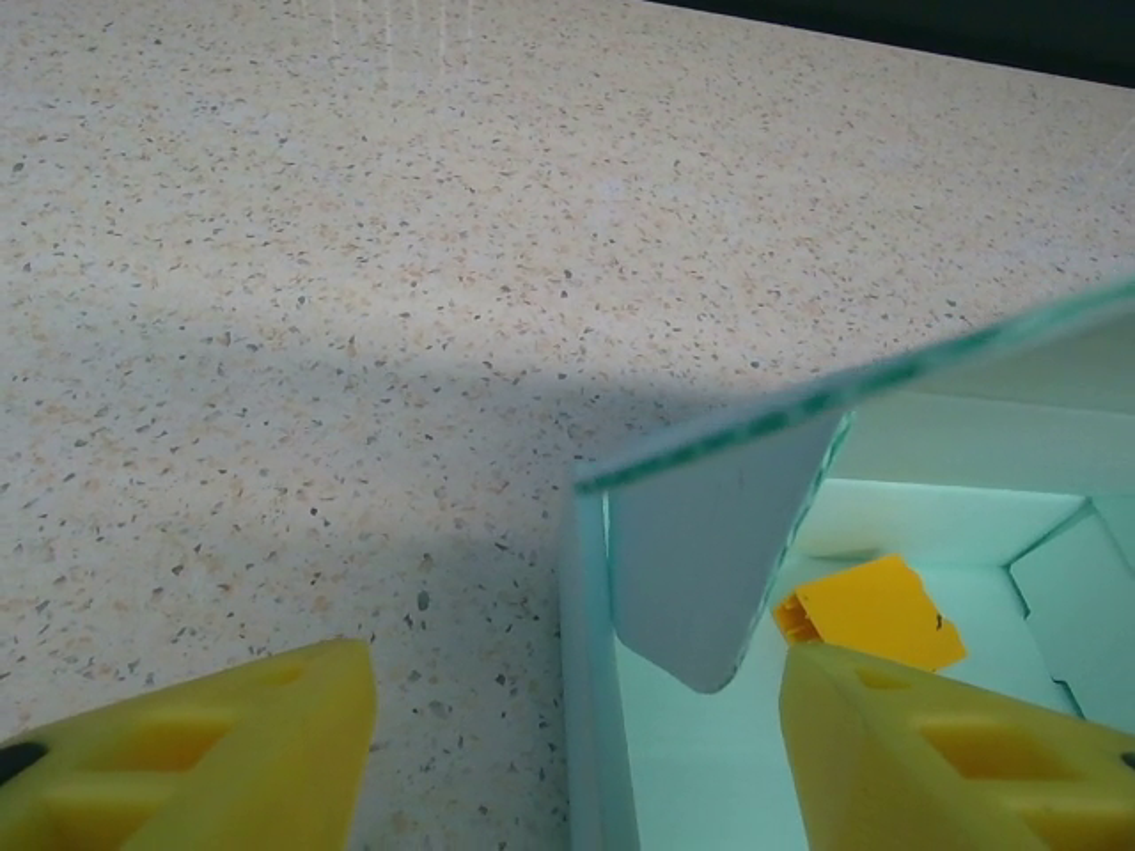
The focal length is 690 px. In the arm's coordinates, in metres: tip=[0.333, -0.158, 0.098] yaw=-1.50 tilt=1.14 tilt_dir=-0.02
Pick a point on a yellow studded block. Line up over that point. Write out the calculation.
Yellow studded block: at (873, 607)
Where the gripper would land: (506, 794)
Offset right in the picture ≈ 0.095 m
Offset up in the picture ≈ 0.046 m
Picture right, in the arm's axes = (cos(yaw), sin(yaw)) = (cos(-1.50), sin(-1.50)) = (0.071, -0.997)
Picture up, in the arm's axes = (-sin(yaw), cos(yaw)) = (0.997, 0.071)
Move = offset right · picture right + offset up · picture up = 0.095 · (0.071, -0.997) + 0.046 · (0.997, 0.071) = (0.053, -0.091) m
New position = tip + move = (0.333, -0.158) + (0.053, -0.091) = (0.386, -0.249) m
Length of the move = √(0.053² + (-0.091)²) = 0.105 m
Lined up to begin with (within 0.02 m)? 0.105 ≥ 0.02, so no
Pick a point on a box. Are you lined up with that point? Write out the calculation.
Box: at (1002, 497)
Where the gripper would land: (506, 794)
Offset right in the picture ≈ 0.127 m
Offset up in the picture ≈ 0.071 m
Picture right, in the arm's axes = (cos(yaw), sin(yaw)) = (cos(-1.50), sin(-1.50)) = (0.071, -0.997)
Picture up, in the arm's axes = (-sin(yaw), cos(yaw)) = (0.997, 0.071)
Move = offset right · picture right + offset up · picture up = 0.127 · (0.071, -0.997) + 0.071 · (0.997, 0.071) = (0.080, -0.122) m
New position = tip + move = (0.333, -0.158) + (0.080, -0.122) = (0.413, -0.280) m
Length of the move = √(0.080² + (-0.122)²) = 0.146 m
Lined up (within 0.02 m)? 0.146 ≥ 0.02, so no
